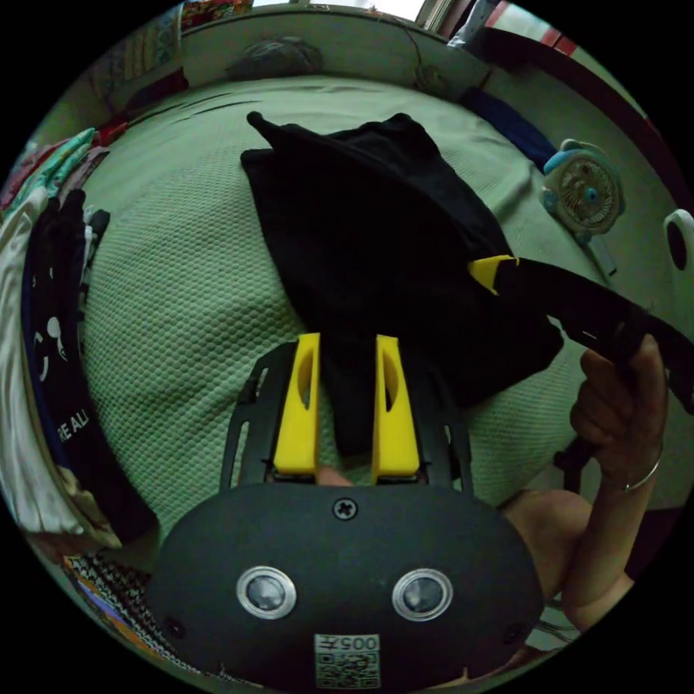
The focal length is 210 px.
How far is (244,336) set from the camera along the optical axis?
7.59 inches

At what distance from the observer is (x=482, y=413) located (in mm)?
219

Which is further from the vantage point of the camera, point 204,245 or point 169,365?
point 204,245

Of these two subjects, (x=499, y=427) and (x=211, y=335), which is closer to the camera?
(x=211, y=335)

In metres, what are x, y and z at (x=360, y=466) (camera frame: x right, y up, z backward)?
(0.014, -0.117, -0.188)

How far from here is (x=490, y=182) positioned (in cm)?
34.4

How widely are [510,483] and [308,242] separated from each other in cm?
41.7

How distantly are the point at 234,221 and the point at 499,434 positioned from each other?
0.425m

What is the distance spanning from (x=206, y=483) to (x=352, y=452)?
159 millimetres

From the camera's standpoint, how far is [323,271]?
21.2 centimetres

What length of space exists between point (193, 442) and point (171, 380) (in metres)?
0.066

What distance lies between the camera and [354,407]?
19.0 centimetres

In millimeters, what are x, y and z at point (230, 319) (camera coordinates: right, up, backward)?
(-116, 28, -192)

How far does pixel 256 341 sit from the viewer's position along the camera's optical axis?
19.5 cm

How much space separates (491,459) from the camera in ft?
0.682

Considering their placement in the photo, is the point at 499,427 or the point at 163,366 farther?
the point at 499,427

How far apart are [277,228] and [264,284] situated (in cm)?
7.1

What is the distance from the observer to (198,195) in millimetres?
209

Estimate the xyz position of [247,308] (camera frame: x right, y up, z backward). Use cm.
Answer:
(-10.0, 3.8, -19.7)

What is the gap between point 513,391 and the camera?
0.234 m

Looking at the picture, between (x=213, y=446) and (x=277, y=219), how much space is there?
0.842 ft
